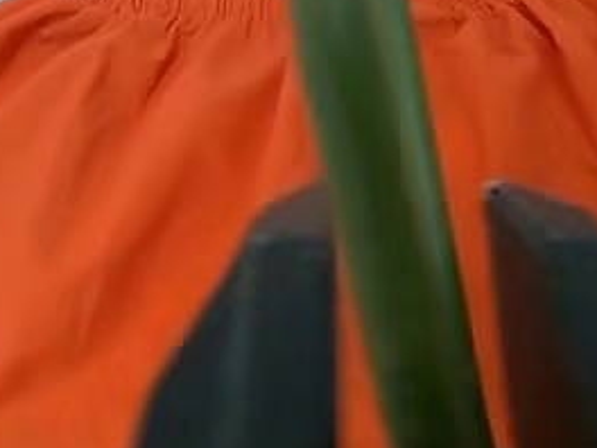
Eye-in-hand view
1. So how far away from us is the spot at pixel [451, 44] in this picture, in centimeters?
23.9 cm
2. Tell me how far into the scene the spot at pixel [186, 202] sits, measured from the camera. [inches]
9.4 in
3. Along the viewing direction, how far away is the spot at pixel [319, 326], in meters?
0.070 m
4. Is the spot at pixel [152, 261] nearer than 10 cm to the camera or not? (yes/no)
no
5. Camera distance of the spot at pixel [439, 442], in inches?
3.4 in
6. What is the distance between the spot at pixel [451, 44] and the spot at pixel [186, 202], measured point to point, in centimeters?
8.3 cm
